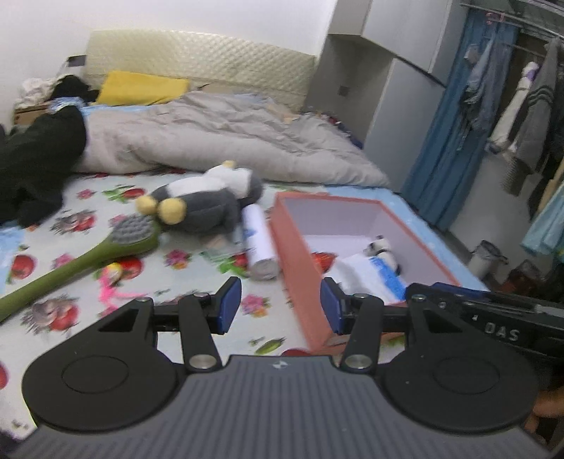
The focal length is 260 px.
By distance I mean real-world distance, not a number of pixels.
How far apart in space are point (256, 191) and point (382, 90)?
175.7 centimetres

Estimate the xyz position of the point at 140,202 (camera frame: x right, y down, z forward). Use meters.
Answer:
(-0.309, -0.044, 0.520)

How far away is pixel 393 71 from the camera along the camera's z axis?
170.9cm

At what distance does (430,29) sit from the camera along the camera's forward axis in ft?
4.928

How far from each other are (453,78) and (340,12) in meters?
1.216

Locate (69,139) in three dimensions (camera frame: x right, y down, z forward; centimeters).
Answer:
(-57.6, -22.8, 51.8)

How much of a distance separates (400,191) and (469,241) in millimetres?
901

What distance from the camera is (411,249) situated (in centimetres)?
58.2

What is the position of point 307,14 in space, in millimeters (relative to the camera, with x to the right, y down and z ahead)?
(223, -1770, 1717)

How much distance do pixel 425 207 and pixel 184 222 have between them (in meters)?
2.391

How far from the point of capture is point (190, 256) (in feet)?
1.733

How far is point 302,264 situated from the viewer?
0.459 metres

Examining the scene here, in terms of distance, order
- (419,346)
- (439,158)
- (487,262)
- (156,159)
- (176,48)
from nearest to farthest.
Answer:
(419,346) < (156,159) < (176,48) < (487,262) < (439,158)

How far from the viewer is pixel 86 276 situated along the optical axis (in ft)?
1.301

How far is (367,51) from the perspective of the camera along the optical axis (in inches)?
73.99

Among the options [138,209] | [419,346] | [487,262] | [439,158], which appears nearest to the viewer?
[419,346]

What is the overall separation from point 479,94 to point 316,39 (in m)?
1.459

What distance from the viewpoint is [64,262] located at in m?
0.399

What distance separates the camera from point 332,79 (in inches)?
82.57

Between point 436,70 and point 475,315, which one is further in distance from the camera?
point 436,70

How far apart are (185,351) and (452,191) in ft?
8.477

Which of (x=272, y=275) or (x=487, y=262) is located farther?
(x=487, y=262)

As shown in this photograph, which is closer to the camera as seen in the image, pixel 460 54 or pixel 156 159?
pixel 156 159
